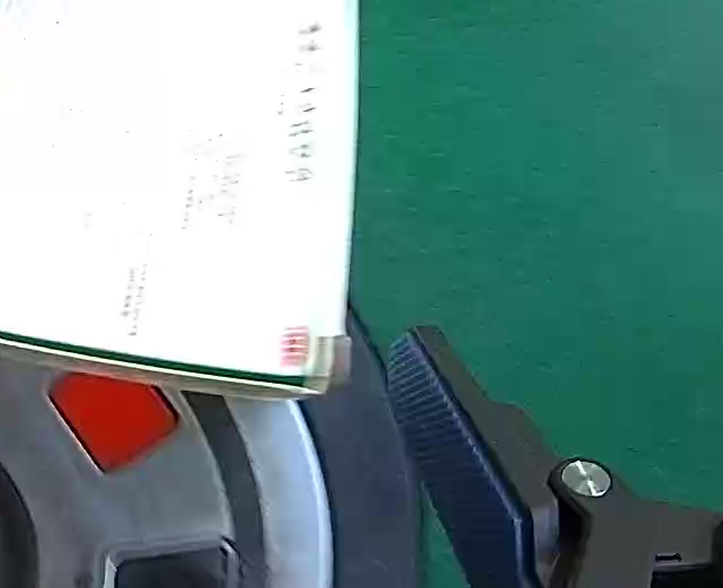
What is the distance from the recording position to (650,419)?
0.175 m

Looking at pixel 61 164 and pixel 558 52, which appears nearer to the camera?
pixel 61 164

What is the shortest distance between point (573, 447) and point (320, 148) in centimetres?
10.2

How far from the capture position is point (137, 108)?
116 millimetres

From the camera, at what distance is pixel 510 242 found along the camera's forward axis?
0.175 metres

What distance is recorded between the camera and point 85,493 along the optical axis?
0.472ft

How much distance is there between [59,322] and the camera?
10.5 centimetres

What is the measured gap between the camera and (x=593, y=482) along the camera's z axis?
0.289 feet

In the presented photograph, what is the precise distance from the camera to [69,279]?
0.348 ft

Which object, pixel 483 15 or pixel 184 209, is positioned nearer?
pixel 184 209

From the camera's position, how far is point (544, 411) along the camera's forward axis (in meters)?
0.169

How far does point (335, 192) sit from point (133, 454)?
0.075 metres

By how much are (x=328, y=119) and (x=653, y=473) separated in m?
0.129

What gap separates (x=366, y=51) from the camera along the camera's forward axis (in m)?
0.176

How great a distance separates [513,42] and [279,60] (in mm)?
90

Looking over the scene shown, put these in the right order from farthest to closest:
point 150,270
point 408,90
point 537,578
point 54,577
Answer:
point 408,90 > point 54,577 > point 150,270 > point 537,578

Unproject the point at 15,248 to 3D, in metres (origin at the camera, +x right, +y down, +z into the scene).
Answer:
(-0.057, -0.006, 0.105)

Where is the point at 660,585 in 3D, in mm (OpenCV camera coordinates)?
(42, 39, 81)

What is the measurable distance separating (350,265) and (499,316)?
0.130 ft

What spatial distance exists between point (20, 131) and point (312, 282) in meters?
0.058

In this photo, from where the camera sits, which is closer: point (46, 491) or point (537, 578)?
point (537, 578)

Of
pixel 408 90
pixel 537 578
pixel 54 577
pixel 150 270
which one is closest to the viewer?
pixel 537 578

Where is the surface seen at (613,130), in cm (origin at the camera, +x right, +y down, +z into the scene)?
(7.4, -4.2, 18.7)
